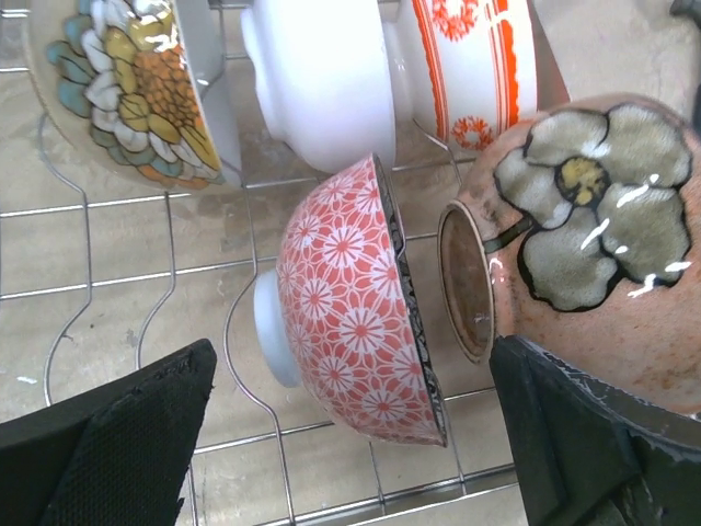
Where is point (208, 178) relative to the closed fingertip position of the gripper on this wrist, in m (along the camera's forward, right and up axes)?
(0.050, -0.062, 0.061)

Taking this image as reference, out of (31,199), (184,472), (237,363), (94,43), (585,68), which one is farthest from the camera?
(585,68)

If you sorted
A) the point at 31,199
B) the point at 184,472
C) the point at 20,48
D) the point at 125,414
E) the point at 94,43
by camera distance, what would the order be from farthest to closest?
the point at 20,48 > the point at 31,199 > the point at 94,43 > the point at 184,472 > the point at 125,414

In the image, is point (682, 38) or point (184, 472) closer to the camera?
point (184, 472)

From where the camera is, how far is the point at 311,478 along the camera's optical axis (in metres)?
0.247

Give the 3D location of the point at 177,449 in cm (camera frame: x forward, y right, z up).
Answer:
(12.5, -4.5, -4.9)

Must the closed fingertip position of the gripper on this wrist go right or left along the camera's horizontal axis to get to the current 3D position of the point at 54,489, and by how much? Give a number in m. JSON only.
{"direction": "left", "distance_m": 0.053}

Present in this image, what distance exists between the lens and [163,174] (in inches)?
7.71

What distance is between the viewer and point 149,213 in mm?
290

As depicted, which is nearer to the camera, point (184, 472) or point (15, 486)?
point (15, 486)

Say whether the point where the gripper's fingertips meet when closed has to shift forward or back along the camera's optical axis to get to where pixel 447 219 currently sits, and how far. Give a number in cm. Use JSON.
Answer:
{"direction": "forward", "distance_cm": 4.5}

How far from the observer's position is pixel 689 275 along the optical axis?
0.122 meters

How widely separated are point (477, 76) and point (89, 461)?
18.6 centimetres

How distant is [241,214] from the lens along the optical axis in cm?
29.3

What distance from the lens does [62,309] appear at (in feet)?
0.882

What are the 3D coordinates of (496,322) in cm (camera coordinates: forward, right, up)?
(15.3, 4.9, -2.0)

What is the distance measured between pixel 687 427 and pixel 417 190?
241 mm

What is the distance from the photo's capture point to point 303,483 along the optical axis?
0.807ft

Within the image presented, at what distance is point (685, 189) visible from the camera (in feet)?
0.409

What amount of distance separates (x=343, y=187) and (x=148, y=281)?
168 millimetres

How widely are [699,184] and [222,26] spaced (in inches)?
12.25

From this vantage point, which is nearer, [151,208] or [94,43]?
[94,43]

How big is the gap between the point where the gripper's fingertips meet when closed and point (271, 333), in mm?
37

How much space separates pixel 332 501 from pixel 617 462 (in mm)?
197

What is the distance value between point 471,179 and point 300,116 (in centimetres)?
7.5

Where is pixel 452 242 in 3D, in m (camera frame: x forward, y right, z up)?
(0.195, 0.043, 0.008)

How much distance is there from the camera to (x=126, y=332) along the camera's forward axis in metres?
0.267
